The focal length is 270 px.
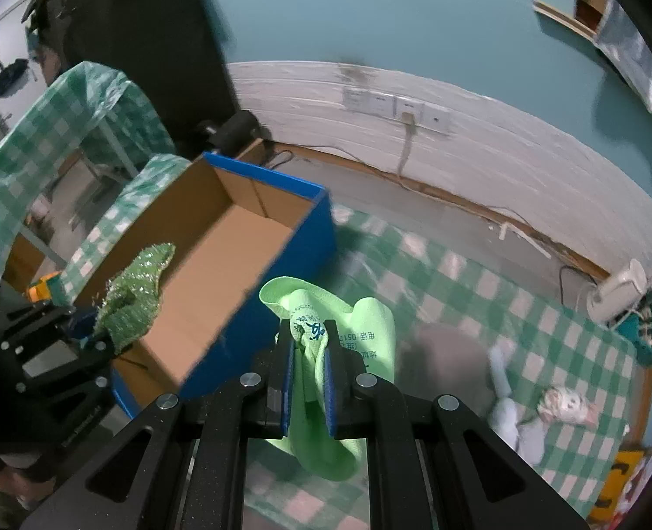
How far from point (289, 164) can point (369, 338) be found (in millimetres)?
1017

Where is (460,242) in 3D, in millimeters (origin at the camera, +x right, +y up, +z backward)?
(437, 72, -796)

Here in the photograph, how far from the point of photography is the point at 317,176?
38.84 inches

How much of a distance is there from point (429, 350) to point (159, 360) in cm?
35.8

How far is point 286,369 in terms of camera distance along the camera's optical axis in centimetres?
8.7

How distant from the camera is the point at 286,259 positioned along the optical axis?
25.6 centimetres

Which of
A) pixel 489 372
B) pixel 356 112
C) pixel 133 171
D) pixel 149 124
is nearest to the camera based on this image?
pixel 489 372

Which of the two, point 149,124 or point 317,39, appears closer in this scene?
point 149,124

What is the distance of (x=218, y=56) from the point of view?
2.413ft

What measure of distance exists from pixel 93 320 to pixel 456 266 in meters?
0.39

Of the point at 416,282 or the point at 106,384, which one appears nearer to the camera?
the point at 106,384

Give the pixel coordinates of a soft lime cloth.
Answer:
[344,327]

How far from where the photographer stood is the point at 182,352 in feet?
1.03

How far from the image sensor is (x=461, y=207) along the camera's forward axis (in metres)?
0.85

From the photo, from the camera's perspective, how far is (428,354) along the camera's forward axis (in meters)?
0.29

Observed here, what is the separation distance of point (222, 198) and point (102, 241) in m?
0.32

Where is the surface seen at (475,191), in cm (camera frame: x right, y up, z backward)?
(50.6, 24.2, -78.4)

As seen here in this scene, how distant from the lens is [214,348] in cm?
20.4
